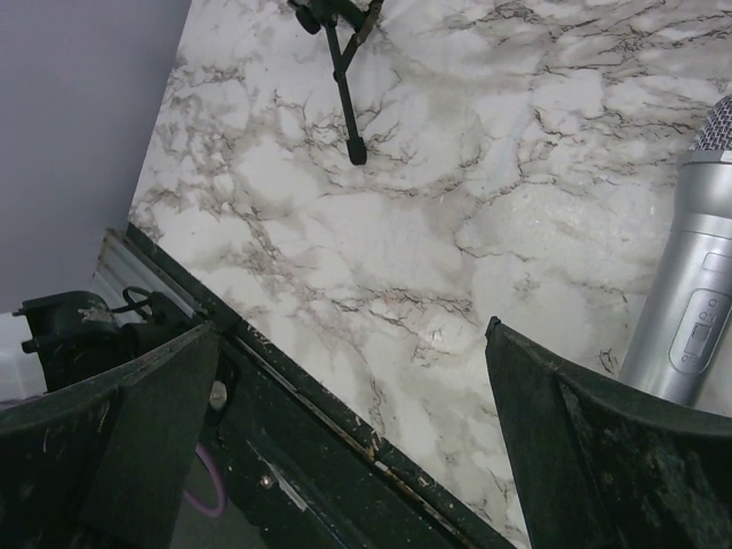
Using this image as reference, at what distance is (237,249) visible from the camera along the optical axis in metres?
0.463

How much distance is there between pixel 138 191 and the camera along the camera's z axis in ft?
2.037

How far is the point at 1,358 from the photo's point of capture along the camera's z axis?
1.134 feet

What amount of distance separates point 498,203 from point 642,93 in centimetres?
9.7

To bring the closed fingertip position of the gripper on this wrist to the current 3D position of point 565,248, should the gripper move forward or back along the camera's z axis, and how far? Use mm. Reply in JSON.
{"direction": "forward", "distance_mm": 113}

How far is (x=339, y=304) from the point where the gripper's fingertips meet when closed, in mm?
220

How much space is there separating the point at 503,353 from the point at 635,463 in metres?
0.064

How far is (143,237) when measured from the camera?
60.6 centimetres

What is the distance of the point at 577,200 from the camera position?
0.261 metres

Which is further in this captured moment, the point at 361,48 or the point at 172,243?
the point at 172,243

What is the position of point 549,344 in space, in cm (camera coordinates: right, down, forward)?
(10.6, 4.0, 26.2)

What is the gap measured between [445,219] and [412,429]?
149 mm

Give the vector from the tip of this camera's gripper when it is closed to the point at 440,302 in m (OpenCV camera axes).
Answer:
(0.055, -0.002, 0.161)

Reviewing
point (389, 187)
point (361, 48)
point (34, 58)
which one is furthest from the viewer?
point (34, 58)

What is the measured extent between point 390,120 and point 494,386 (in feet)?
0.872

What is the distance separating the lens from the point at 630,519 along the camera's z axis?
0.231 ft

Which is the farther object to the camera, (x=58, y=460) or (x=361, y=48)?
(x=361, y=48)

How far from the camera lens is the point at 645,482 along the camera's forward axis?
0.066 metres

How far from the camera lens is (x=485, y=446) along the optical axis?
11.01 inches

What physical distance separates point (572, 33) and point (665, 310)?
0.179 meters

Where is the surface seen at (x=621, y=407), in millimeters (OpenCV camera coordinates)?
(45, 23, 79)

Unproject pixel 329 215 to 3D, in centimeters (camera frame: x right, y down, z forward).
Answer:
(-3.3, -5.2, 38.5)

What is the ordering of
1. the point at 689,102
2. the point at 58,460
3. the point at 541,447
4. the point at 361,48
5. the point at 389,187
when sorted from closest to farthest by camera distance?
the point at 58,460, the point at 541,447, the point at 689,102, the point at 389,187, the point at 361,48

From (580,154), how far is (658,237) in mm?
65

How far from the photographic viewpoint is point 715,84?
0.738ft

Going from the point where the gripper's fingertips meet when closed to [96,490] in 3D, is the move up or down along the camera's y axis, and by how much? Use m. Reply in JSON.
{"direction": "down", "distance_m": 0.021}
